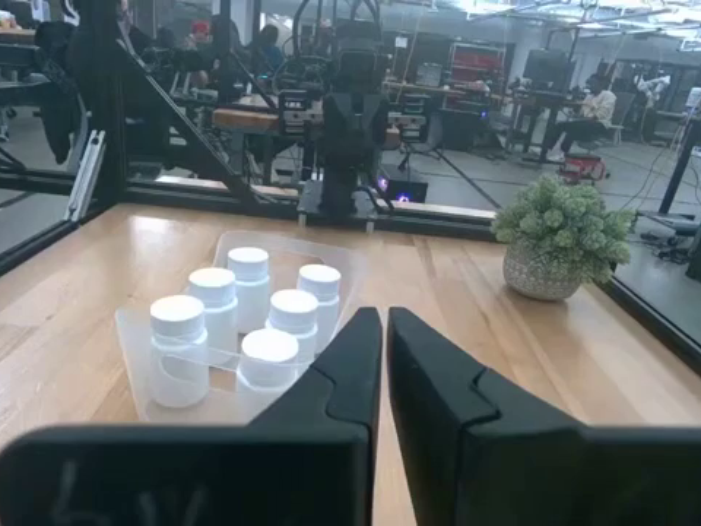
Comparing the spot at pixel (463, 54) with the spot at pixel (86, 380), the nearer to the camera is the spot at pixel (86, 380).
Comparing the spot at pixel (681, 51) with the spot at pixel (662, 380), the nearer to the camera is the spot at pixel (662, 380).
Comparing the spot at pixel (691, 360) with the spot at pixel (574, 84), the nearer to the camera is the spot at pixel (691, 360).
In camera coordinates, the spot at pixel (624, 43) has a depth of 14.8 feet.
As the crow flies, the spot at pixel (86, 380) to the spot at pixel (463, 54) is 16.6 feet.
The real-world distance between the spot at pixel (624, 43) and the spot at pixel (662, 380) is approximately 16.9 feet.
